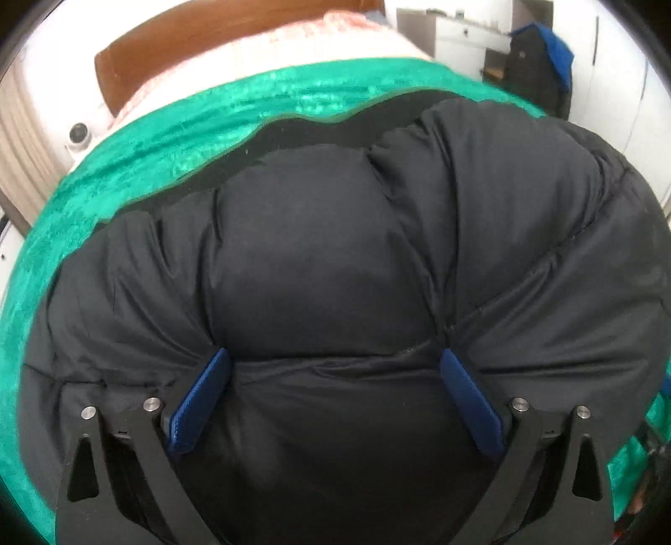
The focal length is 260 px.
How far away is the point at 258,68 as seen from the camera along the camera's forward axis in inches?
29.33

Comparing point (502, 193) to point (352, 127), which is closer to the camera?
point (502, 193)

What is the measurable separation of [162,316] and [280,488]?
3.50 inches

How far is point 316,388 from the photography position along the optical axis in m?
0.098

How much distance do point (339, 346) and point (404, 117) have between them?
0.152 metres

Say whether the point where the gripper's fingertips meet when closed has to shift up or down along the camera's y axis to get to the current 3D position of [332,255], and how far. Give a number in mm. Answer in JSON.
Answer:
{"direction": "up", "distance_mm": 43}

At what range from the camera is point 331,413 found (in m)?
0.092

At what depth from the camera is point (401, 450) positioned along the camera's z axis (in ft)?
0.261

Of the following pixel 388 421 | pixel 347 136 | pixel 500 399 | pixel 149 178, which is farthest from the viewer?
pixel 149 178

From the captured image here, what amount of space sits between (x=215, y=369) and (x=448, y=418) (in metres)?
0.094

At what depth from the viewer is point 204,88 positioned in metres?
0.717

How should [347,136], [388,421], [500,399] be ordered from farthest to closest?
[347,136]
[388,421]
[500,399]

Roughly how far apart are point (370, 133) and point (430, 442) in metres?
0.170

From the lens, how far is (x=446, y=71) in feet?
1.652

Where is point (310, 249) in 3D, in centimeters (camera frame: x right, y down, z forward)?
(-0.8, -1.0, 9.5)

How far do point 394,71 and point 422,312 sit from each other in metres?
0.677

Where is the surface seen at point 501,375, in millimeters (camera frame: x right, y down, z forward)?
(73, 43, 88)

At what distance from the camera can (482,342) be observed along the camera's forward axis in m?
0.095

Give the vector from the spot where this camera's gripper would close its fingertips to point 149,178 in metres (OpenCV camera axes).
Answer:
(-0.281, -0.185, 0.170)

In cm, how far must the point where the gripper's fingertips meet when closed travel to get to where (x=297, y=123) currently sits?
14.8

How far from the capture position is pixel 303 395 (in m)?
0.097

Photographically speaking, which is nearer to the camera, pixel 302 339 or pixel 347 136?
pixel 302 339

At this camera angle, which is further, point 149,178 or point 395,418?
point 149,178

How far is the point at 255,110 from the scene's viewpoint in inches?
14.99

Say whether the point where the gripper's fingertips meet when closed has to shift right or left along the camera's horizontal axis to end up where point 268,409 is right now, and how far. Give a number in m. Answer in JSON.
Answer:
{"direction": "left", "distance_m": 0.026}

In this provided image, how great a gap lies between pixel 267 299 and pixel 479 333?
8.9 cm

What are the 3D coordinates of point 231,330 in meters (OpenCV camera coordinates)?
(-0.042, 0.022, 0.100)
